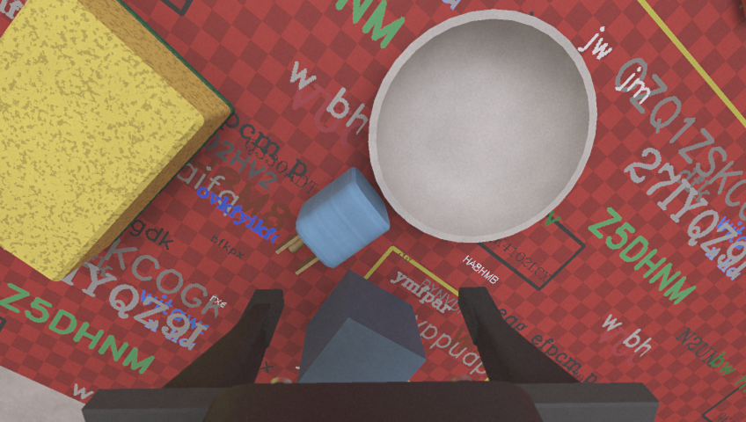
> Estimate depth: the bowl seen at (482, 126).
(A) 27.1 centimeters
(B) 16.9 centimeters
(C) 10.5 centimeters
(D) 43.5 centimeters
(B) 16.9 centimeters
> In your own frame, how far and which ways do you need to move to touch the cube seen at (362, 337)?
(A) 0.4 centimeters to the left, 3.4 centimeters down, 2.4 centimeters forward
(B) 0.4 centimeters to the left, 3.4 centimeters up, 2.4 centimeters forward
(A) 0.4 centimeters to the left, 3.4 centimeters down, 2.4 centimeters forward
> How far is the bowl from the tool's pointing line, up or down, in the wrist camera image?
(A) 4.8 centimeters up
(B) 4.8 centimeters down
(A) 4.8 centimeters up
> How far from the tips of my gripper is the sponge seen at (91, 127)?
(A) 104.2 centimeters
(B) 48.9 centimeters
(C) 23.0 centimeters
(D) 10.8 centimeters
(D) 10.8 centimeters
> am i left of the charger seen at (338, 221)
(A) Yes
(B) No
(B) No
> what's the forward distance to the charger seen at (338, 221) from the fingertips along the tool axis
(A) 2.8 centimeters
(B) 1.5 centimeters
(A) 2.8 centimeters
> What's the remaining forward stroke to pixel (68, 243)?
1.9 centimeters
